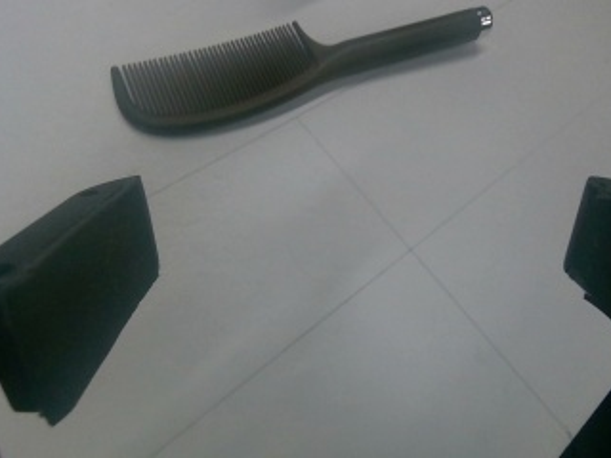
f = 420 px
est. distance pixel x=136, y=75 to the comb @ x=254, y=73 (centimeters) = 6.1
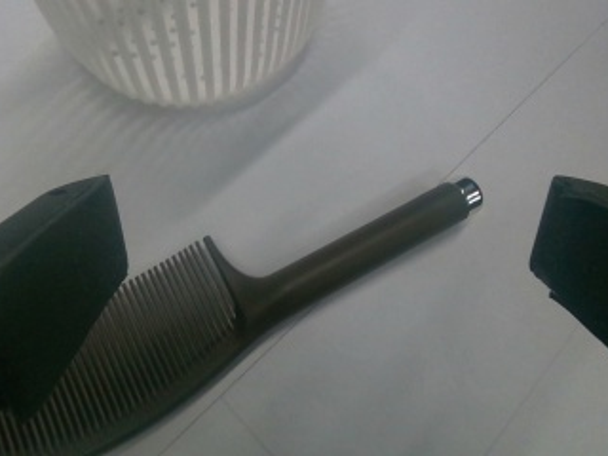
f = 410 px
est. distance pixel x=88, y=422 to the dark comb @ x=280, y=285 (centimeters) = 8.3
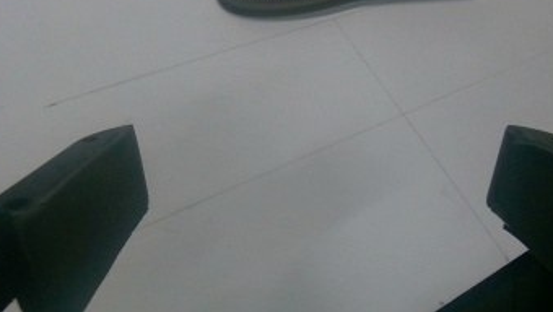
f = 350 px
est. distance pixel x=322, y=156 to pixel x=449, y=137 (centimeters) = 8.8
